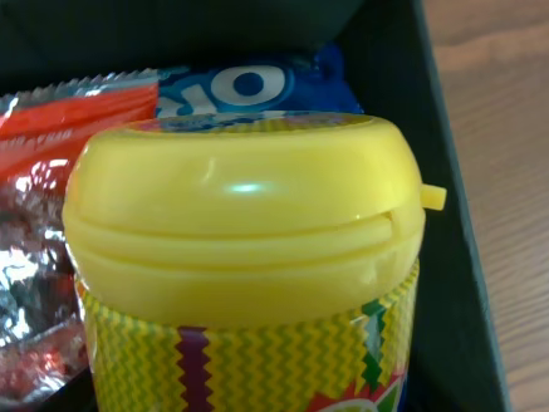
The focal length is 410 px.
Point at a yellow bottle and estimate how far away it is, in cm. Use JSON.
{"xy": [244, 215], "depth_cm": 5.0}
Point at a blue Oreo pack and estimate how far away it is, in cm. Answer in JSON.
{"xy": [283, 82], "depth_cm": 15.6}
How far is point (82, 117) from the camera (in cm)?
9.8
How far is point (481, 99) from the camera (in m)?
0.210
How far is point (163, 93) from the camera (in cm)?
14.7
